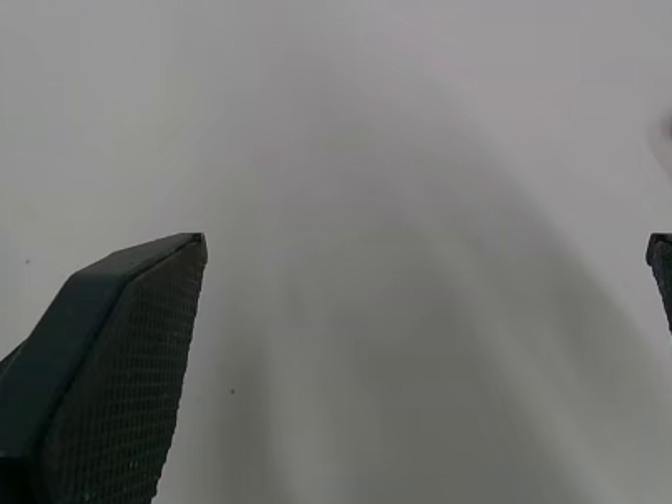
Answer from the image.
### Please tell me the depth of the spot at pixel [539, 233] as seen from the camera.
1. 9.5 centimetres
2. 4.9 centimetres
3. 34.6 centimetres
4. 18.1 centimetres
4. 18.1 centimetres

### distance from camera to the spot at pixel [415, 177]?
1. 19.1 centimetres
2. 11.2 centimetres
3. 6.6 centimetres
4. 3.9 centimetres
1. 19.1 centimetres

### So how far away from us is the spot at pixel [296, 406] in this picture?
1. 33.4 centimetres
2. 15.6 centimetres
2. 15.6 centimetres

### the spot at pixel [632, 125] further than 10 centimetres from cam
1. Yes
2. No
1. Yes

